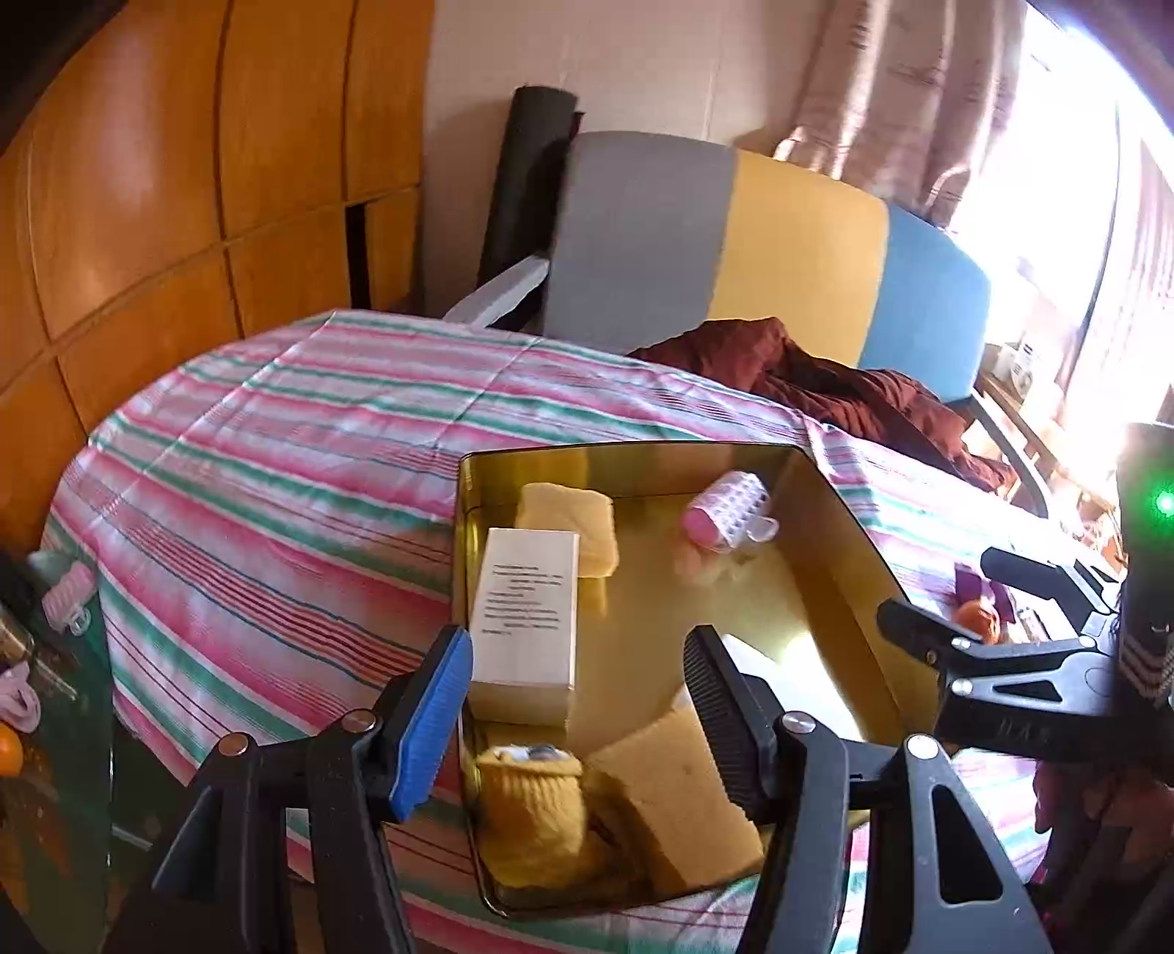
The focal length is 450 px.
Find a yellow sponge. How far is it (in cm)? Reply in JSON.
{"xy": [548, 505], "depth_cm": 29.3}
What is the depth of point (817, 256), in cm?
77.3
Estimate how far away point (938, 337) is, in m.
0.769
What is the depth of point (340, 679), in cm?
22.5
